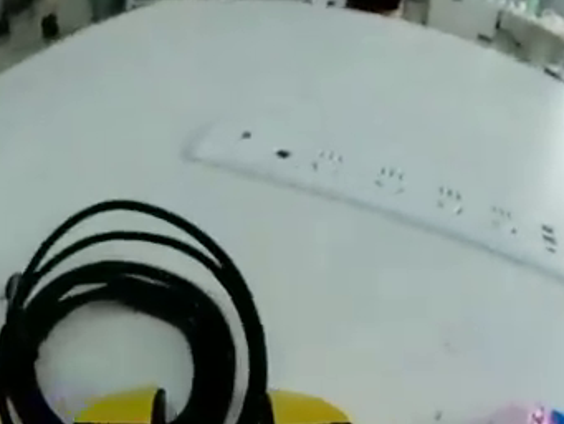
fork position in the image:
not in view
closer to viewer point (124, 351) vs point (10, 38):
point (124, 351)
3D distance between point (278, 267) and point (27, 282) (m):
0.117
